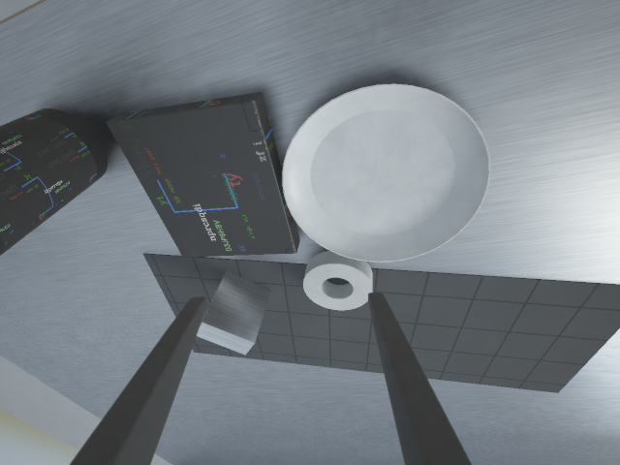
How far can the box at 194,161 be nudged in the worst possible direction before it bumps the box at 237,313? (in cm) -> about 3.8 cm
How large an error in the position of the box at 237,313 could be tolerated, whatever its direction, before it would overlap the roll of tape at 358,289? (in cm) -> about 4.9 cm
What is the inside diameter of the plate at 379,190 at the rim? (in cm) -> about 15.1 cm
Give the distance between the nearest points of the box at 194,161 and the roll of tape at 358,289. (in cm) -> about 2.4 cm
